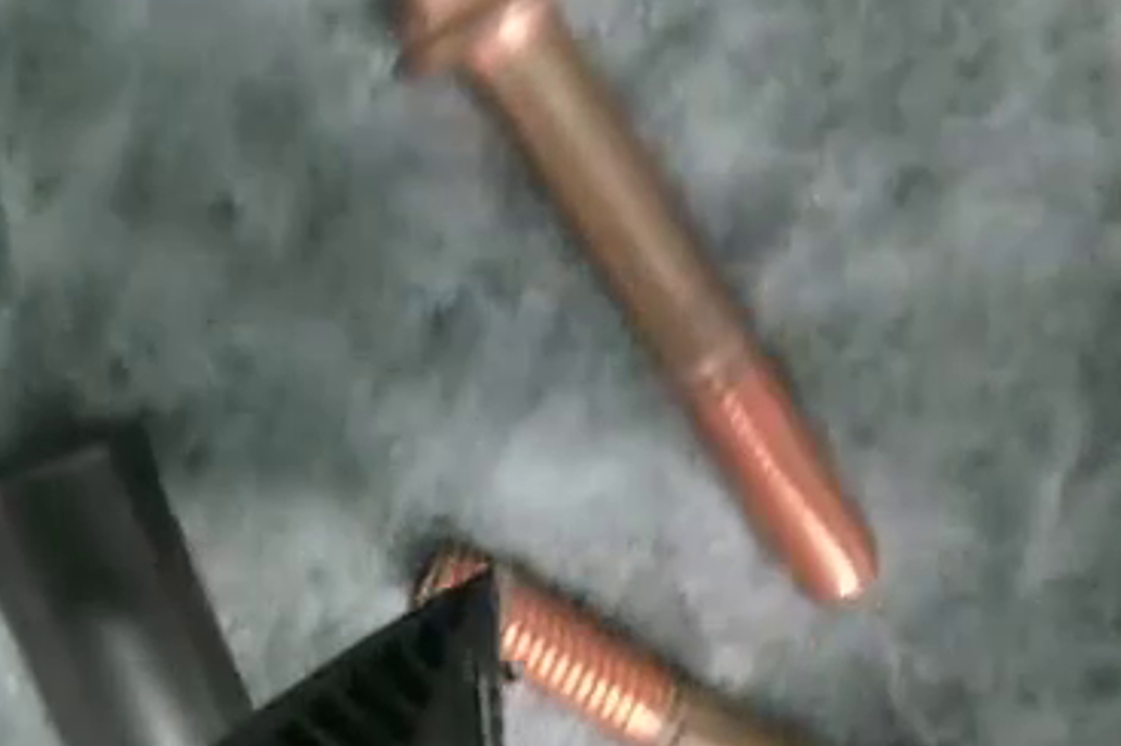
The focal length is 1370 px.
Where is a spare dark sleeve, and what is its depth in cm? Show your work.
Position in the image: (108, 604)
Edges: (20, 649), (198, 580)
Size in pixels = √((198 − 20)² + (649 − 580)²) = 191 px
True size ≈ 1.7 cm
Distance from the camera = focal length × true size ÷ size in pixels = 1370 × 1.7 ÷ 191 = 12.2 cm
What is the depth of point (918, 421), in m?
0.142
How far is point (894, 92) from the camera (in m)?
0.137
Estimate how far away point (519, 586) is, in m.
0.139
